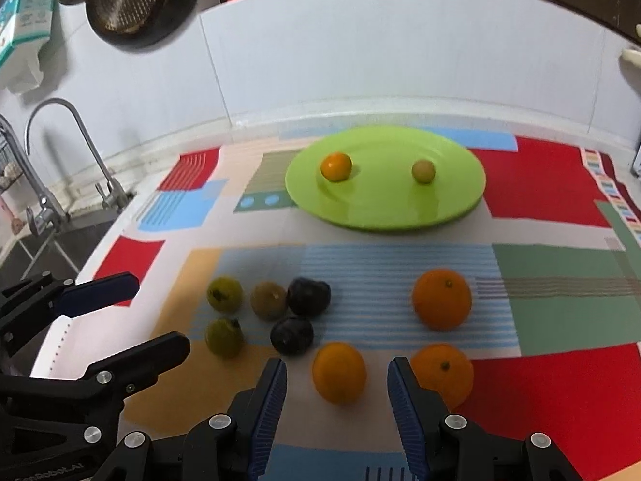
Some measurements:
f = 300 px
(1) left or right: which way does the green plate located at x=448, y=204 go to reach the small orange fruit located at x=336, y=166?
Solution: left
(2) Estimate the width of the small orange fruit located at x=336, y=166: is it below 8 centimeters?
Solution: Yes
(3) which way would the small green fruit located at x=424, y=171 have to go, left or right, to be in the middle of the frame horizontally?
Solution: left
